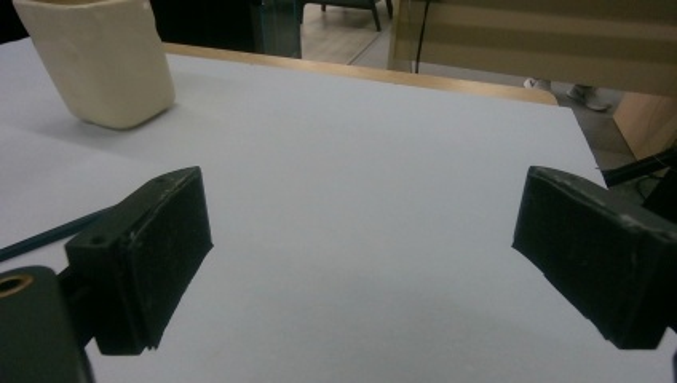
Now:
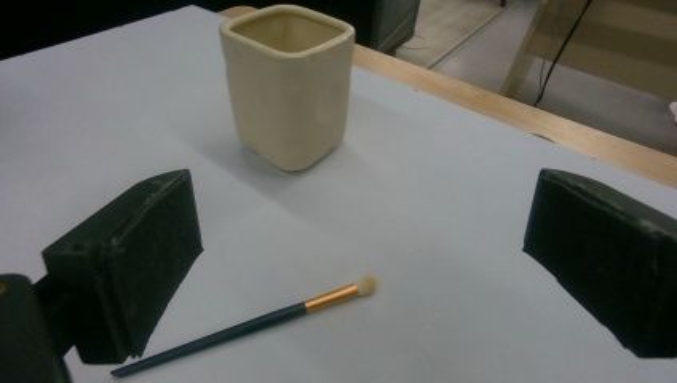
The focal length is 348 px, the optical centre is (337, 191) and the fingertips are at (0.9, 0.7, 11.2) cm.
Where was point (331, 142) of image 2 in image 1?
[160, 101]
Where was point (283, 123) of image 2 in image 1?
[94, 76]
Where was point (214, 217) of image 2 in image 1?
[39, 174]
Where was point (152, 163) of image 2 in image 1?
out of view
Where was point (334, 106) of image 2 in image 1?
[148, 63]
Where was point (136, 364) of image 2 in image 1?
out of view
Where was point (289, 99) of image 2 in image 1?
[90, 51]
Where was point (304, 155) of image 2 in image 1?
[128, 107]
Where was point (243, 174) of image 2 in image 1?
[75, 139]
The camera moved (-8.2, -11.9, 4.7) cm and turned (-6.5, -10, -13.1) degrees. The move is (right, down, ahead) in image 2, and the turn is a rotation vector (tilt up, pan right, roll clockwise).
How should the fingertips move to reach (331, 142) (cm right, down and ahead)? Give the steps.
In image 1: (160, 101)
Lens distortion: small
Corrected for the turn = (160, 101) rotated by (6.5, 10, 13.1) degrees = (253, 34)
Shift in y = 34 - 142 = -108 px
Pixels from centre = 34 - 191 = -157 px
Depth = (focal length × move down - pixels from centre × move ahead) / shift = (348 × (-11.9) - (-157) × 4.7) / (-108) = (-4141.2 - (-737.9)) / (-108) = -3403.3 / (-108) = 31.5 cm
Right of the camera = (x - centre x) × depth / focal length = (331 - 337) × 31.5 / 348 = -0.5 cm
Down from the camera = (y - centre y) × depth / focal length = (142 - 191) × 31.5 / 348 = -4.4 cm
Offset = (right, down, depth) - fingertips = (-0.5, -4.4, 31.5) - (0.9, 0.7, 11.2) = (-1.4, -5.1, 20.3) cm
Is that point where the fingertips would close? no
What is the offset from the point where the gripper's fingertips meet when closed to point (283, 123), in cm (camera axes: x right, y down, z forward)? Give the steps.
In image 1: (94, 76)
Lens distortion: small
Corrected for the turn = (94, 76) rotated by (6.5, 10, 13.1) degrees = (199, 0)
Shift in y = 0 - 123 = -123 px
Pixels from centre = 0 - 191 = -191 px
Depth = (focal length × move down - pixels from centre × move ahead) / shift = (348 × (-11.9) - (-191) × 4.7) / (-123) = (-4141.2 - (-897.7)) / (-123) = -3243.5 / (-123) = 26.4 cm
Right of the camera = (x - centre x) × depth / focal length = (283 - 337) × 26.4 / 348 = -4.1 cm
Down from the camera = (y - centre y) × depth / focal length = (123 - 191) × 26.4 / 348 = -5.2 cm
Offset = (right, down, depth) - fingertips = (-4.1, -5.2, 26.4) - (0.9, 0.7, 11.2) = (-5.0, -5.9, 15.2) cm
Is that point where the fingertips would close? no
